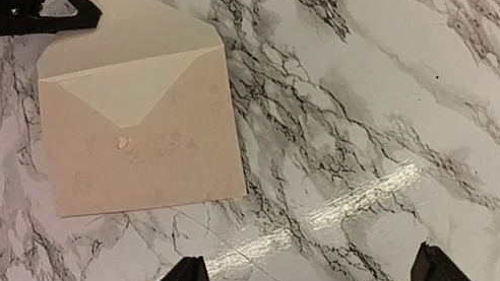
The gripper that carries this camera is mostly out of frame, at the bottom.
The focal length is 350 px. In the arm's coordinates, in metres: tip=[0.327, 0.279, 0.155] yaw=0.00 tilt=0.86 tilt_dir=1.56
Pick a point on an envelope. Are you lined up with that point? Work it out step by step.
Envelope: at (137, 111)
Spot straight below the gripper: (299, 255)
Gap right in the image ~ -0.114 m
Gap up in the image ~ 0.095 m
Image right, in the arm's axes = (cos(yaw), sin(yaw)) = (cos(0.00), sin(0.00)) = (1.000, 0.000)
Image up, in the arm's axes = (-sin(yaw), cos(yaw)) = (0.000, 1.000)
Move = gap right * image right + gap up * image up = -0.114 * (1.000, 0.000) + 0.095 * (0.000, 1.000) = (-0.114, 0.095) m
Target = tip + move = (0.327, 0.279) + (-0.114, 0.095) = (0.213, 0.374) m
Distance to move = sqrt((-0.114)**2 + 0.095**2) = 0.148 m
Lined up (within 0.02 m)? 0.148 >= 0.02, so no
